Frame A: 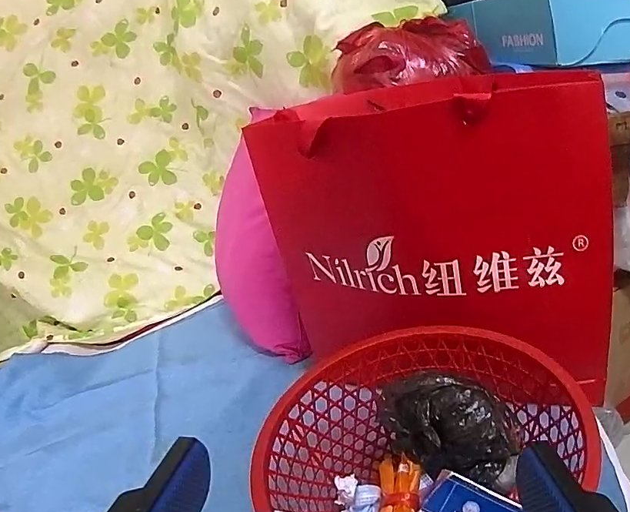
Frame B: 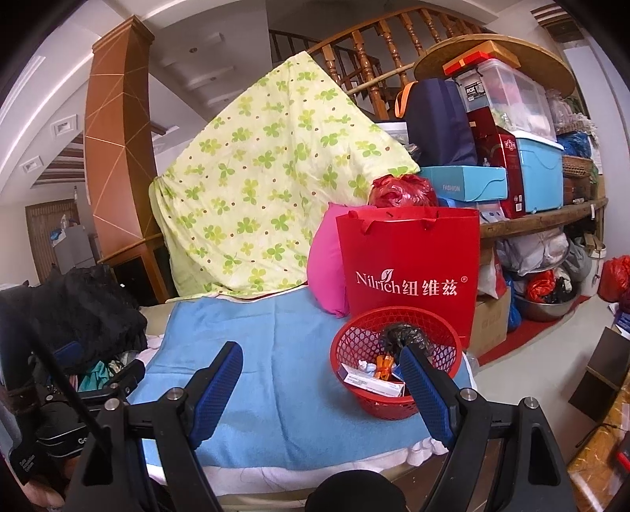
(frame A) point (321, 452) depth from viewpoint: 382mm
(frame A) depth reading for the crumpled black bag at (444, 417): 315mm
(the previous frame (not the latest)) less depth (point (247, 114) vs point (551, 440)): point (551, 440)
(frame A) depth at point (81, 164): 1153mm
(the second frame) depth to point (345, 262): 637mm
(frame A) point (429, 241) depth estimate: 397mm
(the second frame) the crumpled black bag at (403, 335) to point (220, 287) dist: 1078mm
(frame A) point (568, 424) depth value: 293mm
